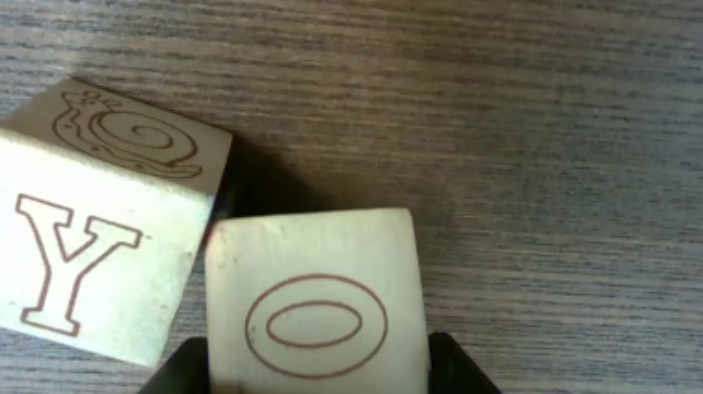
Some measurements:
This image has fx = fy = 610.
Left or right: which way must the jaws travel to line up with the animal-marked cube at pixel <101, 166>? Left.
